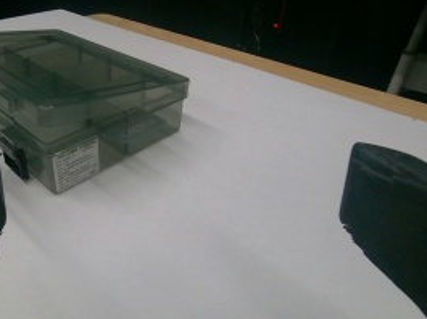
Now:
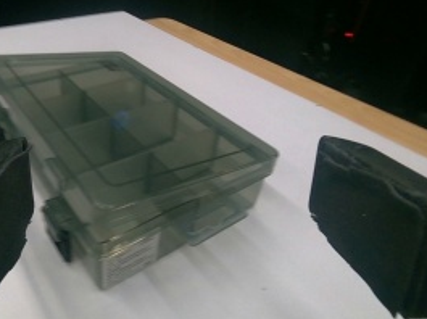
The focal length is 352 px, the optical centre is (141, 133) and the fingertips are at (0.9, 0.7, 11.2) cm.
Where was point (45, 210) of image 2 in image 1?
[2, 138]
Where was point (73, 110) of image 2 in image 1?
[20, 71]
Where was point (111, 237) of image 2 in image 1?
[56, 139]
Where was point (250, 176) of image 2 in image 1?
[169, 99]
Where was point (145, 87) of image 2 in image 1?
[82, 54]
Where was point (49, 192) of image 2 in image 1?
[4, 125]
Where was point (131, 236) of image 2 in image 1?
[73, 139]
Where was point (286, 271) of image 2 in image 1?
[205, 167]
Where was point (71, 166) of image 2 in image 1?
[19, 89]
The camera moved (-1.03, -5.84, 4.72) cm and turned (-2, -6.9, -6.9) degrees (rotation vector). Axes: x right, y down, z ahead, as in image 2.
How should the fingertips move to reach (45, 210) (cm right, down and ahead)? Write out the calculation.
Same point in image 1: (2, 138)
Lens distortion: small
Without the rotation = (2, 138) rotated by (2, 6.9, 6.9) degrees = (50, 112)
Disparity in y = 112 - 210 = -98 px
Pixels from centre = 112 - 133 = -21 px
Depth = (focal length * move down - pixels from centre * move ahead) / disparity = (352 * (-5.84) - (-21) * 4.72) / (-98) = (-2055.68 - (-99.12)) / (-98) = -1956.56 / (-98) = 20.0 cm
Right of the camera = (x - centre x) * depth / focal length = (45 - 141) * 20.0 / 352 = -5.5 cm
Down from the camera = (y - centre y) * depth / focal length = (210 - 133) * 20.0 / 352 = 4.4 cm
Offset = (right, down, depth) - fingertips = (-5.5, 4.4, 20.0) - (0.9, 0.7, 11.2) = (-6.4, 3.7, 8.8) cm
Between the fingers? no
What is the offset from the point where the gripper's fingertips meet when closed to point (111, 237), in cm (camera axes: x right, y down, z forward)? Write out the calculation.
Same point in image 1: (56, 139)
Lens distortion: small
Without the rotation = (56, 139) rotated by (2, 6.9, 6.9) degrees = (100, 119)
Disparity in y = 119 - 237 = -118 px
Pixels from centre = 119 - 133 = -14 px
Depth = (focal length * move down - pixels from centre * move ahead) / disparity = (352 * (-5.84) - (-14) * 4.72) / (-118) = (-2055.68 - (-66.08)) / (-118) = -1989.6 / (-118) = 16.9 cm
Right of the camera = (x - centre x) * depth / focal length = (111 - 141) * 16.9 / 352 = -1.4 cm
Down from the camera = (y - centre y) * depth / focal length = (237 - 133) * 16.9 / 352 = 5.0 cm
Offset = (right, down, depth) - fingertips = (-1.4, 5.0, 16.9) - (0.9, 0.7, 11.2) = (-2.3, 4.3, 5.7) cm
Between the fingers? no
